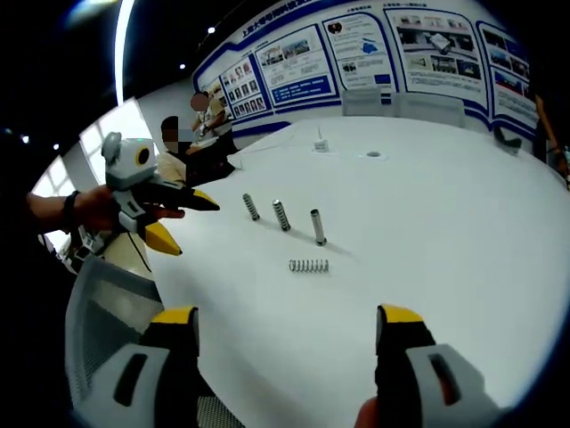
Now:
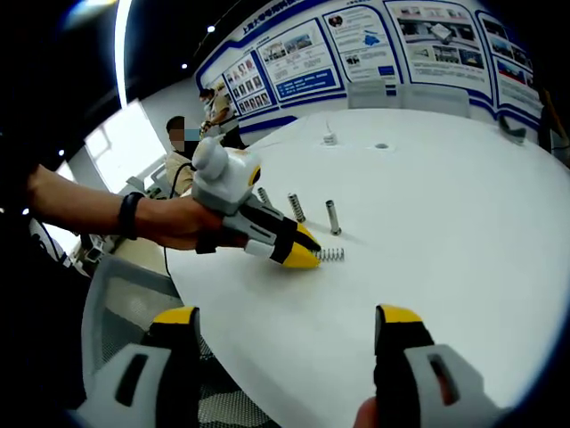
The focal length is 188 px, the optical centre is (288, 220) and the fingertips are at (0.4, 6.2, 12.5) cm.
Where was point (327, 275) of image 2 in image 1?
[310, 286]
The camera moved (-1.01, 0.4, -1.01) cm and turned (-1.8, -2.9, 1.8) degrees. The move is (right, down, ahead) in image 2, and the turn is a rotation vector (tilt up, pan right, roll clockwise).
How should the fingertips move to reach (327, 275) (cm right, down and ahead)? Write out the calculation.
Match in image 1: (310, 286)
Lens distortion: small
With the camera's turn undone = (310, 286) rotated by (1.8, 2.9, -1.8) degrees = (321, 279)
Shift in x = 321 − 327 = -6 px, too small to triangulate
Depth ≈ 23.3 cm
Right of the camera ≈ 5.1 cm
Down from the camera ≈ 7.1 cm
From the fingertips = (right, down, depth) − fingertips = (5.1, 7.1, 23.3) − (0.4, 6.2, 12.5) = (4.7, 0.9, 10.8) cm
Would the fingertips close on that exact spot? no
